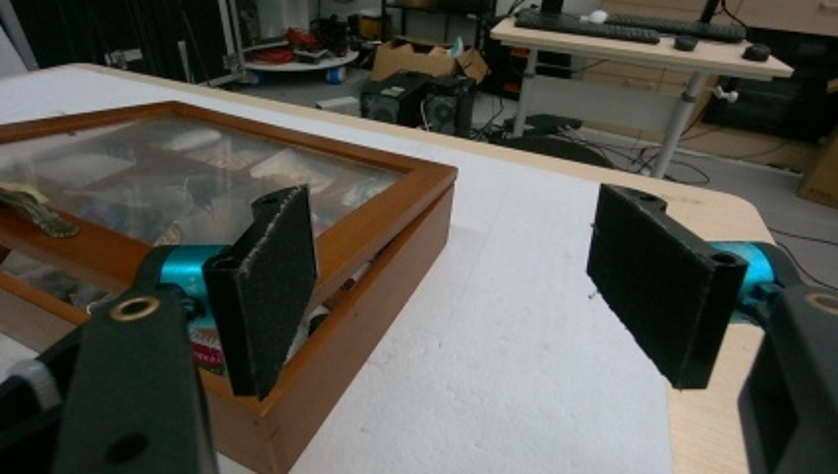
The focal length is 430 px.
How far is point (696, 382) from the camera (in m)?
0.078
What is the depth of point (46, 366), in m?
0.065
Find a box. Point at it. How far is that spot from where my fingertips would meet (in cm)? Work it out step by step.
Where the fingertips would meet: at (452, 261), depth ≈ 11.2 cm
Box: at (402, 54), depth ≈ 248.5 cm
Forward = object depth - fingertip depth = 248.5 - 11.2 = 237.3 cm
Right of the fingertips ≈ -10.5 cm
Down from the fingertips ≈ -106.2 cm
Total distance = sqrt(forward^2 + right^2 + down^2) = sqrt(237.3^2 + (-10.5)^2 + (-106.2)^2) = 260.2 cm
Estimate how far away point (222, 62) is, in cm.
249.3
